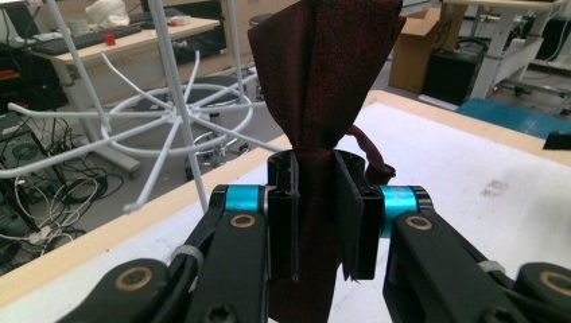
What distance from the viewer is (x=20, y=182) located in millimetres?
1272

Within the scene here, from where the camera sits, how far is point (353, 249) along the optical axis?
0.240 ft

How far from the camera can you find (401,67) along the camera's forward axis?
87.71 inches

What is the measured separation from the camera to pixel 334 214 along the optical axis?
0.314ft

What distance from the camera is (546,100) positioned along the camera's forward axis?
217.5 centimetres

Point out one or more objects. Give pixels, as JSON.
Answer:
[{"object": "tie", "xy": [317, 86]}]

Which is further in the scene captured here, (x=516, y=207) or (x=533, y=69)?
(x=533, y=69)

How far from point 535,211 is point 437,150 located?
16.8 cm

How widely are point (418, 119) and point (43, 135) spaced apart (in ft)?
7.396

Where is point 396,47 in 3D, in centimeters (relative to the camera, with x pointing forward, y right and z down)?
(216.6, 82.5, -84.8)

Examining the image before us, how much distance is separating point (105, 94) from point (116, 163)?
1.275ft

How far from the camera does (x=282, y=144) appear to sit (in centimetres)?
57.0

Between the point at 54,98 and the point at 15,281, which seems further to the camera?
the point at 54,98

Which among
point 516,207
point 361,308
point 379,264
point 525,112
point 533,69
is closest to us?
point 361,308

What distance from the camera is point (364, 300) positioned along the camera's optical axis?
30.1 cm

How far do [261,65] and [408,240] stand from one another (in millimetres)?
72

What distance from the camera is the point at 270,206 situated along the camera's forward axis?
0.076m

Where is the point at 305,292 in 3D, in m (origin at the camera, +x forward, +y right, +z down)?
(0.094, 0.006, 0.042)
